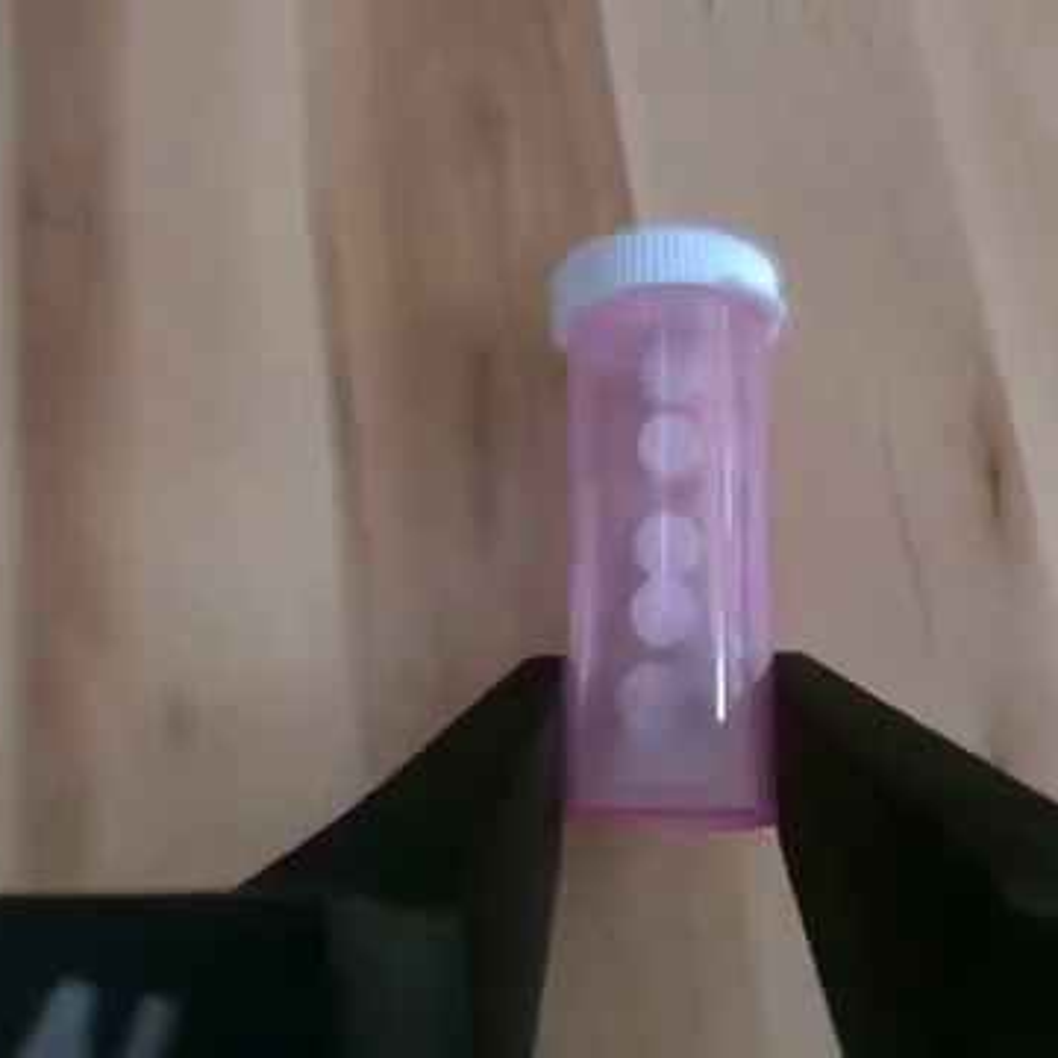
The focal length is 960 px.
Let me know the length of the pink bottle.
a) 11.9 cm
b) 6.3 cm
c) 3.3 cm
b
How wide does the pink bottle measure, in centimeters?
2.1 cm
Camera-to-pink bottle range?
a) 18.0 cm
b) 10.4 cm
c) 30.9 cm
b
